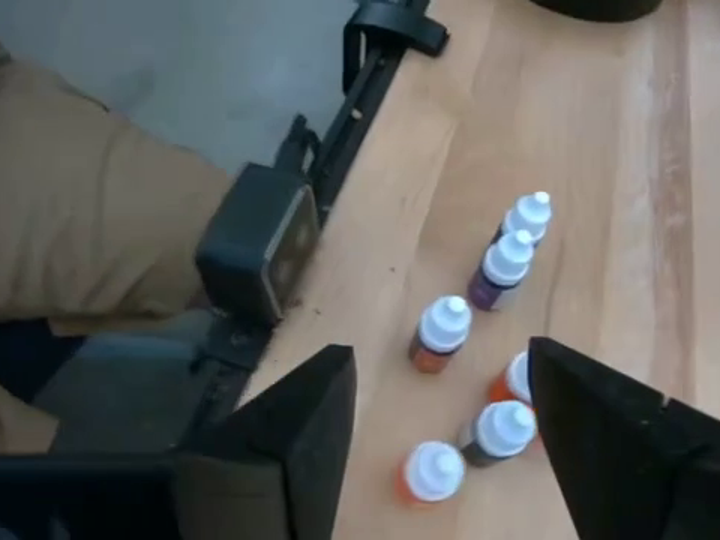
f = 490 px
The white cap at x=435, y=462 lies roughly 5.3 cm from the fingertips.
Right now, the bottle at x=440, y=336 is 6.6 cm from the gripper tips.
